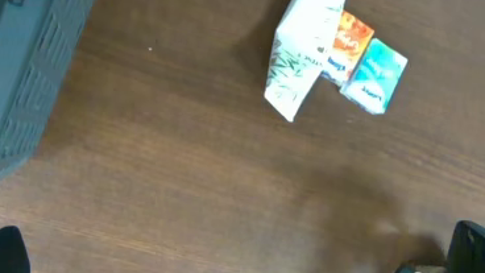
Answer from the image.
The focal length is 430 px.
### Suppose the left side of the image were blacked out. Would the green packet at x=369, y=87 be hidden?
No.

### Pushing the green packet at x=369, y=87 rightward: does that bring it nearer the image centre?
No.

